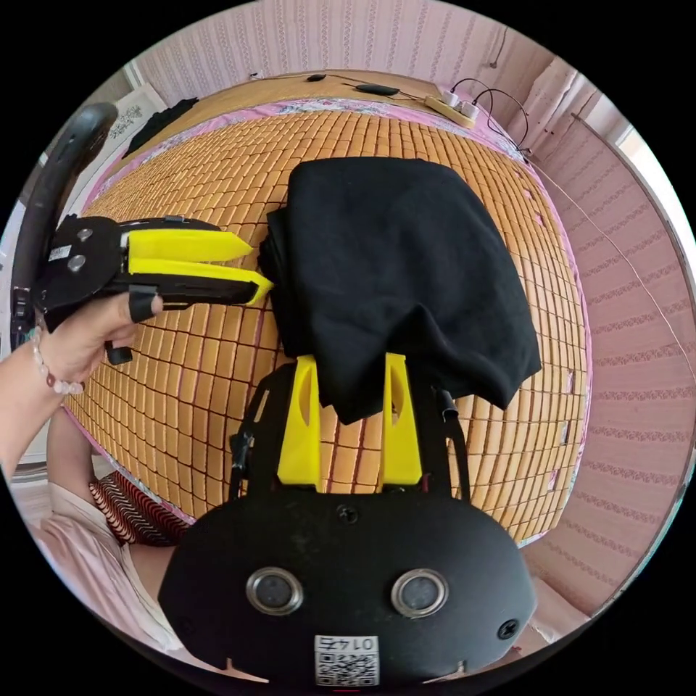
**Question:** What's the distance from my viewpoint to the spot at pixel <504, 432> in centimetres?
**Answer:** 22.4 centimeters

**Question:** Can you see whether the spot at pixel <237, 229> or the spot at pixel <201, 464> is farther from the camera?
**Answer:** the spot at pixel <237, 229>

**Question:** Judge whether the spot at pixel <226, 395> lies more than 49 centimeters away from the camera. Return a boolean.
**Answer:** false

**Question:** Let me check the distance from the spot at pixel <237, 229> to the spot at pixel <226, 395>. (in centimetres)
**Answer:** 24.7 centimeters

